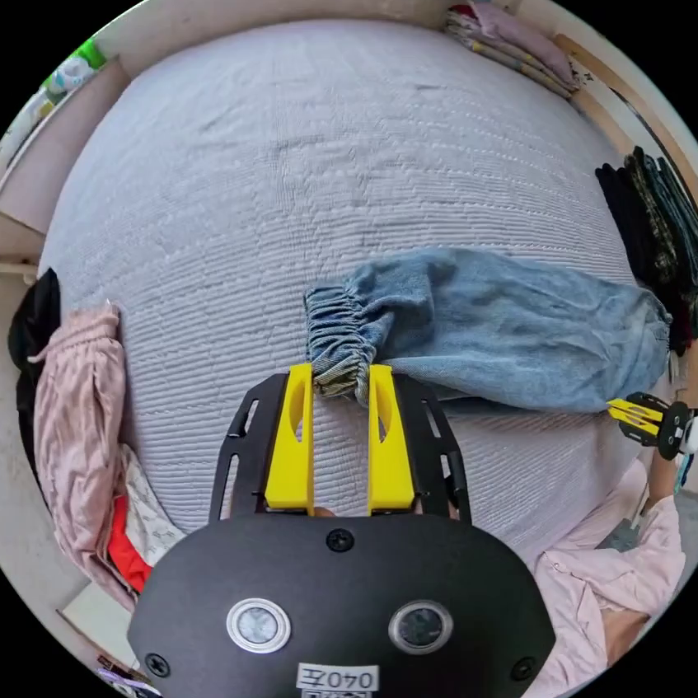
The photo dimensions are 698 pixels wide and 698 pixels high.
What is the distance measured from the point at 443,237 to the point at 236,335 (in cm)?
35.2

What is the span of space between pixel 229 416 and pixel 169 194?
17.47 inches

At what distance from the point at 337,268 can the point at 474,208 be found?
28.4cm

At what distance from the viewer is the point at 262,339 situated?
0.309m

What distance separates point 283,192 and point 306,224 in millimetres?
81

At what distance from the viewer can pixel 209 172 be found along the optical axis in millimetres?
323

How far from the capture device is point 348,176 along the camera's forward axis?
0.336m

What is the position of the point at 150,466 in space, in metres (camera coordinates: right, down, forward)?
(-0.342, 0.198, 0.276)

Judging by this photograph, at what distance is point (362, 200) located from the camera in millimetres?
334

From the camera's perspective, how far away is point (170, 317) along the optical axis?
30.1 cm

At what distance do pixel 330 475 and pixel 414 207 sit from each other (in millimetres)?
435

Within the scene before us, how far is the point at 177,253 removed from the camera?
0.308 metres

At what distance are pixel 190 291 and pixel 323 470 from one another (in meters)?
0.335

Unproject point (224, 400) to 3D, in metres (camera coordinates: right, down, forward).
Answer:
(-0.178, 0.073, 0.299)

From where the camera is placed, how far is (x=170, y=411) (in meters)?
0.291

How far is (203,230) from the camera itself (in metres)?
0.314

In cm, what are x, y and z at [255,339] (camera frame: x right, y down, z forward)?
(-13.1, -1.5, 30.8)

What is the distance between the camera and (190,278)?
1.010 feet
